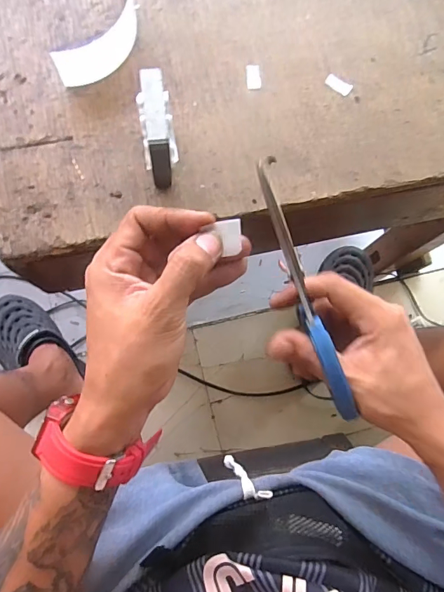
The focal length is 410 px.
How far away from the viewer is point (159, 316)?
0.23 m

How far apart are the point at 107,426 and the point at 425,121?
0.36 meters

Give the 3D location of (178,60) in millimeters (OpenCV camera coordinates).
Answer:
(-37, -199, 365)

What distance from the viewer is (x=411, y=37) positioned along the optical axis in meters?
0.39

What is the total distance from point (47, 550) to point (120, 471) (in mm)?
63

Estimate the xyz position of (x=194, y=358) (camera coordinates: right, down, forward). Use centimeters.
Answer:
(-5.3, 12.5, 79.6)

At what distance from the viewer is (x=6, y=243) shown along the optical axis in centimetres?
32.0

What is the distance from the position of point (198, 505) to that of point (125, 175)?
30.6cm

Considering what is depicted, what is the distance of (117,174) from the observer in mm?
339

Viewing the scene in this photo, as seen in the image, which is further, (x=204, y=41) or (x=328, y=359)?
(x=204, y=41)

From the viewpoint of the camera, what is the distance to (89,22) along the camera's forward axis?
364 mm

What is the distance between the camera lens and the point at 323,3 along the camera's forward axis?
389mm

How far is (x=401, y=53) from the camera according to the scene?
385 mm

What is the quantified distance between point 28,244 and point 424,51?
387mm

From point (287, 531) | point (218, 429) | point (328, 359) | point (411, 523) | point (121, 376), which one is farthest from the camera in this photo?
point (218, 429)

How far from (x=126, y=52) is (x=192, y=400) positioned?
58.2 cm

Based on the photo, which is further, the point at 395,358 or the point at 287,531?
the point at 287,531

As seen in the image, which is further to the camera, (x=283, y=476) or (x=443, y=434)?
(x=283, y=476)

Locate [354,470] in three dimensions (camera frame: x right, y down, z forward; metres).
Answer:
(0.142, 0.187, 0.424)

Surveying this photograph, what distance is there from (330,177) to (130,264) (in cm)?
19.7

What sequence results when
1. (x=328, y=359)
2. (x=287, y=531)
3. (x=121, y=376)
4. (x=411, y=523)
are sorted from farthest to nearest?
(x=411, y=523) > (x=287, y=531) > (x=328, y=359) > (x=121, y=376)

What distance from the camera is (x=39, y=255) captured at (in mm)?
322

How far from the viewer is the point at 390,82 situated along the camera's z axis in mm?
379
